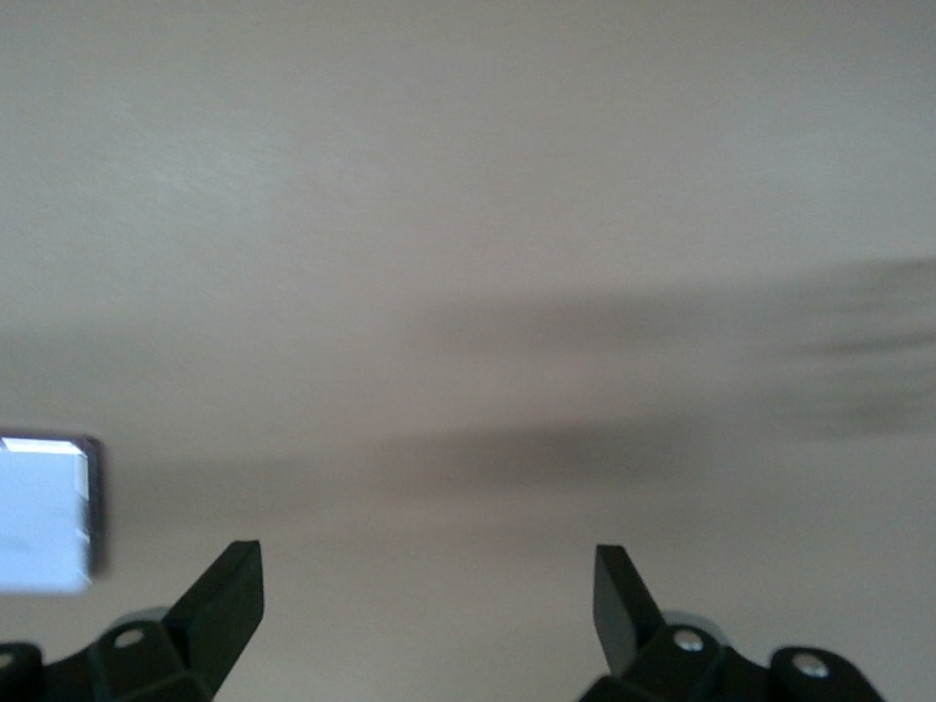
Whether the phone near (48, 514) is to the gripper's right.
No.

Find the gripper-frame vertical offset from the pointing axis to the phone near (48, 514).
Down: 4.7 cm.

